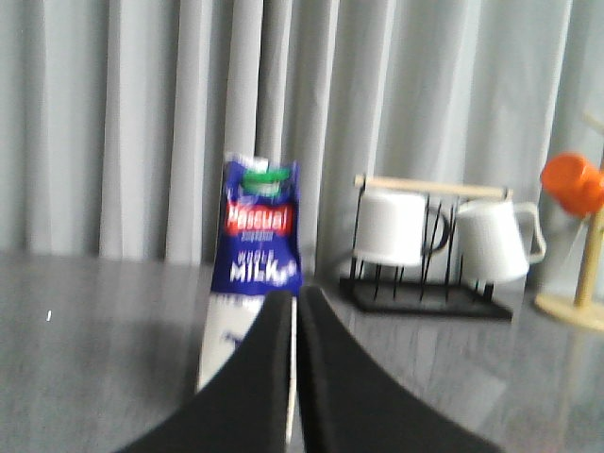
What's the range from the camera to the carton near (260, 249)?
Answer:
~33.0 centimeters
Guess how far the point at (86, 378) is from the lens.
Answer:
~40.0 centimeters
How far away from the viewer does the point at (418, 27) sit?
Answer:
~78.0 centimeters
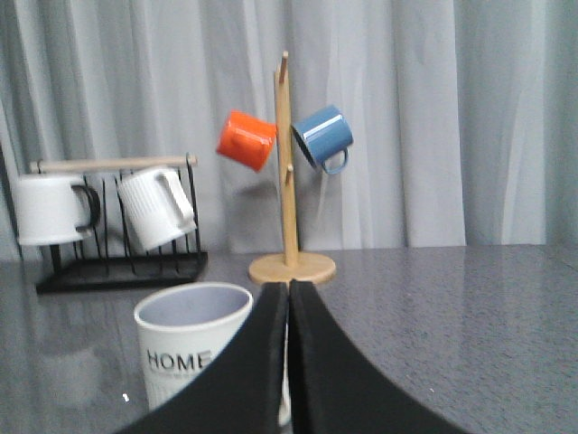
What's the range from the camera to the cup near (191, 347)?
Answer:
~28.3 centimeters
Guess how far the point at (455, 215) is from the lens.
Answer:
~73.9 centimeters
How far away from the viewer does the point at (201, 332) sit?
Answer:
~28.2 centimeters
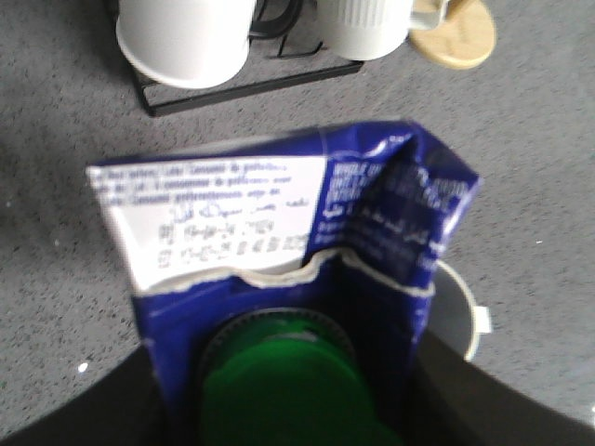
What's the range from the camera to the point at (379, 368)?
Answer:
~8.8 centimeters
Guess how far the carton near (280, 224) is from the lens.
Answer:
~7.6 centimeters
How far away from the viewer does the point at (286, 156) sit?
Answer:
~6.9 centimeters
